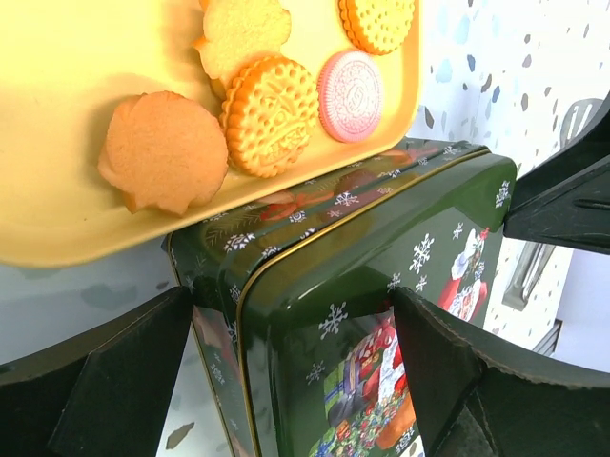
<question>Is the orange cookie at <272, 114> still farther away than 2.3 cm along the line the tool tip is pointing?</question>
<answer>yes</answer>
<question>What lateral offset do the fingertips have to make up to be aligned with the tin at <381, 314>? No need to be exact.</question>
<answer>4 cm to the right or so.</answer>
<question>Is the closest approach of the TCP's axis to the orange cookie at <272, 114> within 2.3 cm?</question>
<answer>no</answer>
